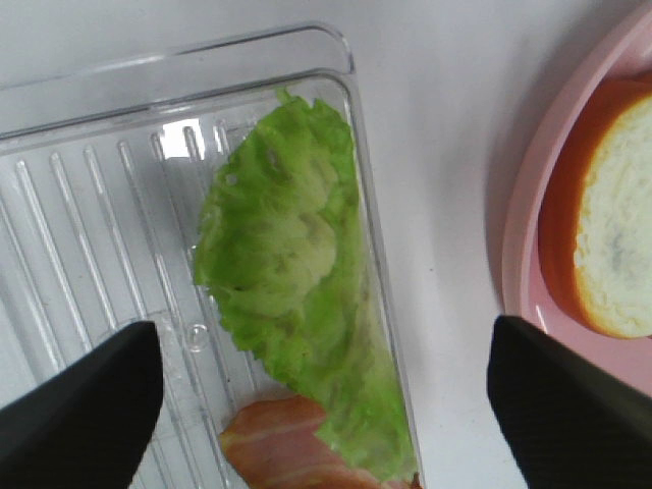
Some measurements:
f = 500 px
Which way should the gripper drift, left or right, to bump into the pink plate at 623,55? right
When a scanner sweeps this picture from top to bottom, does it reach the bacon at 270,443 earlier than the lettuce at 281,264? no
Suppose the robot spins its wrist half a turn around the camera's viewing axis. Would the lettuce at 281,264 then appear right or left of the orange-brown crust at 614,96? right
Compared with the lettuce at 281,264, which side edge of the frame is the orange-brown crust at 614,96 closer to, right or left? right
